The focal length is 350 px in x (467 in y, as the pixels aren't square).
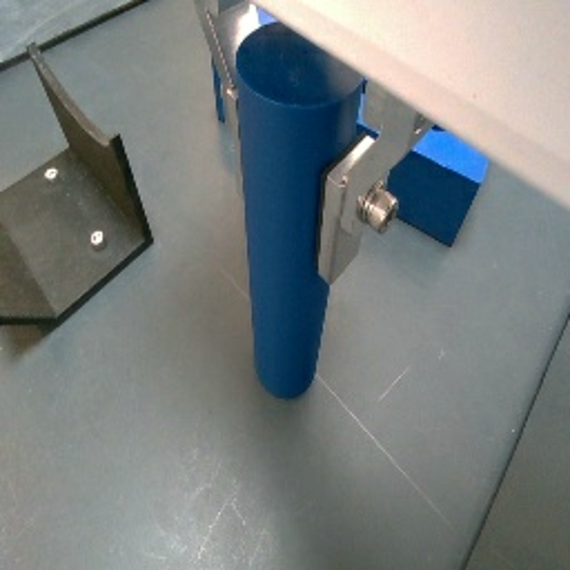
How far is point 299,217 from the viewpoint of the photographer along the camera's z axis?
12.1 cm

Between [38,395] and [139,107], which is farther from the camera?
[139,107]

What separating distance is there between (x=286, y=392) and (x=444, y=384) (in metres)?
0.100

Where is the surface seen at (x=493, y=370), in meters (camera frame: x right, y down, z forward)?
(0.138, 0.041, 0.221)

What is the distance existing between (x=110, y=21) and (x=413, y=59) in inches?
18.64

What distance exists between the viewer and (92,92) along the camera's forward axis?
0.352m

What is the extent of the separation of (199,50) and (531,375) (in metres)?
0.387

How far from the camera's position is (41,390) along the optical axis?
213mm

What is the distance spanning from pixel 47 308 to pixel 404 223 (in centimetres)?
26.2

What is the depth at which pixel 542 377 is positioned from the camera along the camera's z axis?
0.220m

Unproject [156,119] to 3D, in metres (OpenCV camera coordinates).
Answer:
(-0.117, -0.120, 0.333)

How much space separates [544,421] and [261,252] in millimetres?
180

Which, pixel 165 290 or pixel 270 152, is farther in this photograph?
pixel 165 290

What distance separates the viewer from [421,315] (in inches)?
9.43

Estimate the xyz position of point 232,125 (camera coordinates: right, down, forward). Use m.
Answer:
(-0.017, -0.044, 0.129)

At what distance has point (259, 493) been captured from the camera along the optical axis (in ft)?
0.620

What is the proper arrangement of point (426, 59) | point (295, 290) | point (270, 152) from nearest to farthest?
point (426, 59) < point (270, 152) < point (295, 290)

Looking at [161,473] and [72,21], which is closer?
[161,473]

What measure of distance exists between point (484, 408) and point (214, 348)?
6.70 inches

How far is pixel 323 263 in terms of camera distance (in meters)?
0.131

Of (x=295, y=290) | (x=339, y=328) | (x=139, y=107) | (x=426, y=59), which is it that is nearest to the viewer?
(x=426, y=59)

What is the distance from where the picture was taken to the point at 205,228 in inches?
10.72

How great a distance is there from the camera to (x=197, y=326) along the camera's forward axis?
0.769 ft
